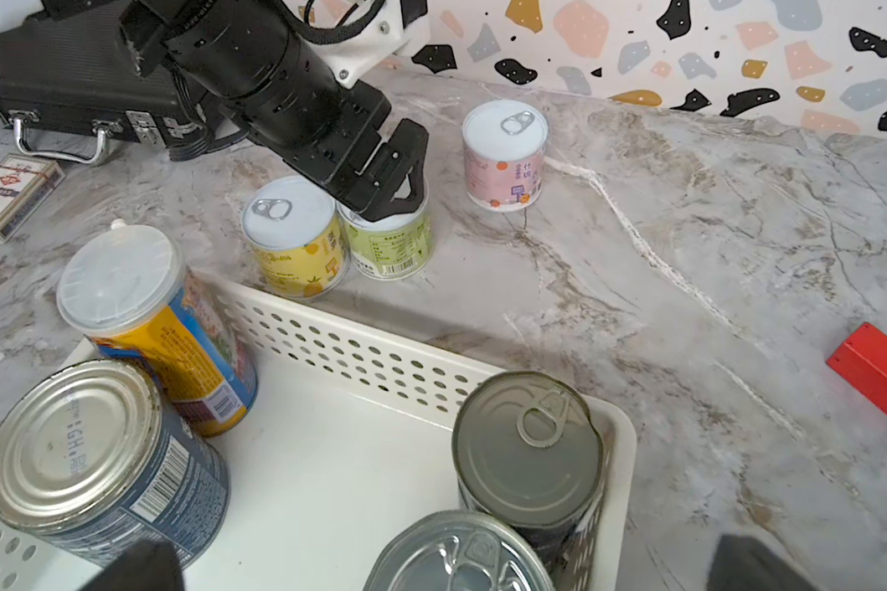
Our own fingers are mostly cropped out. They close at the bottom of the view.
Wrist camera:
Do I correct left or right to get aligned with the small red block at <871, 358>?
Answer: right
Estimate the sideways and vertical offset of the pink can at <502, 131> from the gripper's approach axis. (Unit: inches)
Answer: 2 in right and 2 in down
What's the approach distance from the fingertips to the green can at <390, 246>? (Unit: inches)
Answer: 13 in
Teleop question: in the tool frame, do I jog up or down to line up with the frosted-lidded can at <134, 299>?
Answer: down
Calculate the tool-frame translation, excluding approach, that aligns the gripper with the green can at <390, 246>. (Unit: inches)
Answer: 2 in left and 4 in down
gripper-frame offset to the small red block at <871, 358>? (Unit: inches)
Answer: 11 in right, 6 in down and 10 in forward
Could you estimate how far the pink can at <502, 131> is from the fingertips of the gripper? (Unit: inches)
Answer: 17 in
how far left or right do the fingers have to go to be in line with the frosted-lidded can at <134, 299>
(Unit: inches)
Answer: 7 in left
